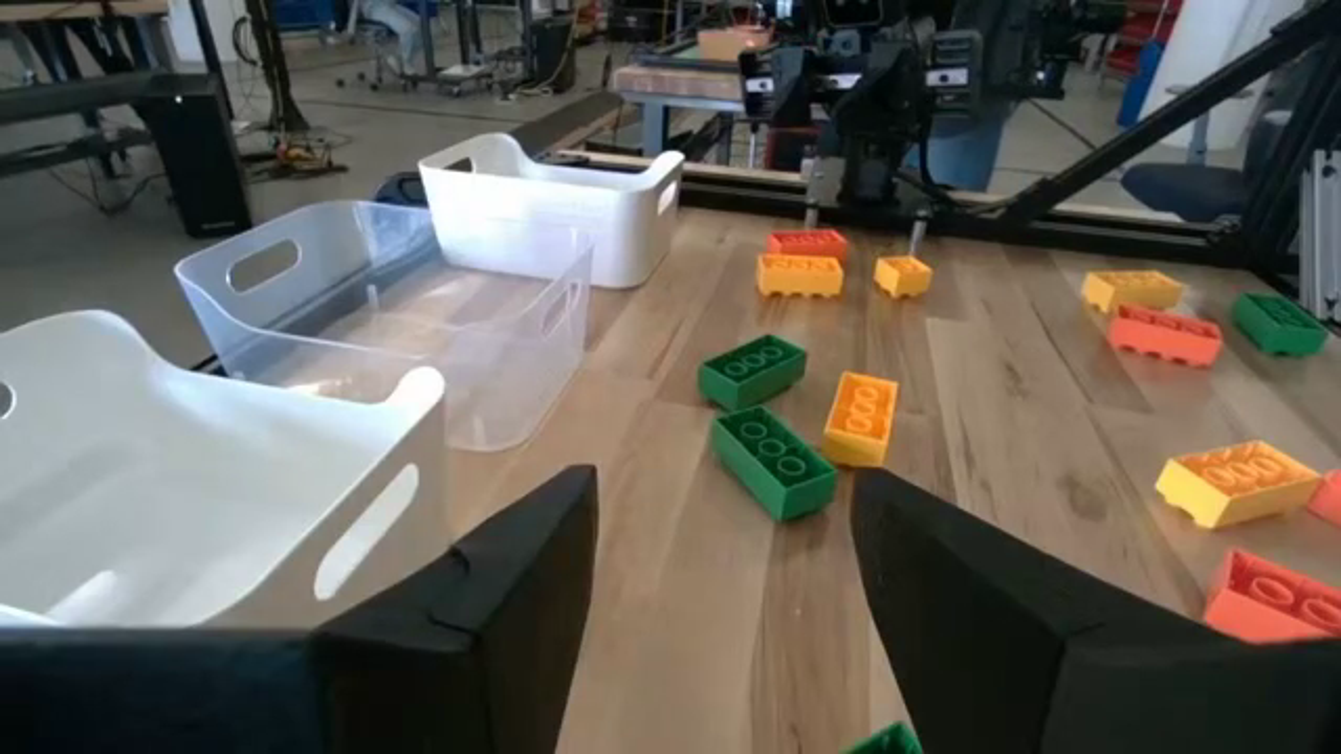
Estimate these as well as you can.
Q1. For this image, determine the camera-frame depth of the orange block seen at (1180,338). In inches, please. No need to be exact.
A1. 18

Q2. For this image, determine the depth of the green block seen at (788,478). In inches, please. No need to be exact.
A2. 12

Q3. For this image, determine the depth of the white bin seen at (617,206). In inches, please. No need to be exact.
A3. 20

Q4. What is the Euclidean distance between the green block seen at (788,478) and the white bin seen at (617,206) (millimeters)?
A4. 272

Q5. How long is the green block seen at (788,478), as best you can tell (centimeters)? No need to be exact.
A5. 7

